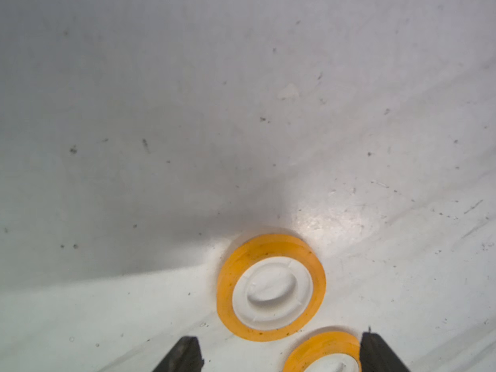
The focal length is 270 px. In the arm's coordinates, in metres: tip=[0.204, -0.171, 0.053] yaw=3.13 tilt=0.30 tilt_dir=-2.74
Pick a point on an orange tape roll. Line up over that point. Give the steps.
Orange tape roll: pixel (271, 282)
Spot straight below the gripper: (249, 278)
Error right in the image ≈ 0.012 m
Error up in the image ≈ -0.007 m
Image right, in the arm's axes = (cos(yaw), sin(yaw)) = (cos(3.13), sin(3.13)) = (-1.000, 0.012)
Image up, in the arm's axes = (-sin(yaw), cos(yaw)) = (-0.012, -1.000)
Move = error right * image right + error up * image up = 0.012 * (-1.000, 0.012) + (-0.007) * (-0.012, -1.000) = (-0.012, 0.007) m
Target = tip + move = (0.204, -0.171) + (-0.012, 0.007) = (0.192, -0.164) m
Distance to move = sqrt((-0.012)^2 + 0.007^2) = 0.014 m
Already lined up (within 0.02 m)? 0.014 < 0.02, so yes
